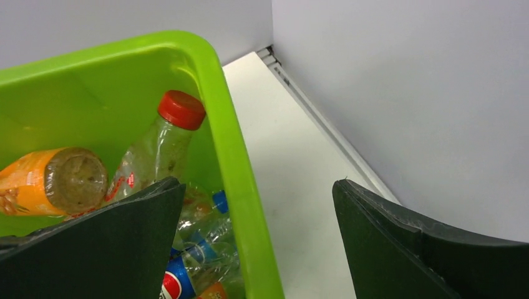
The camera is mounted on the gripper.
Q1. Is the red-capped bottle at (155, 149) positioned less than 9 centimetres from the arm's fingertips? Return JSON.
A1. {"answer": false}

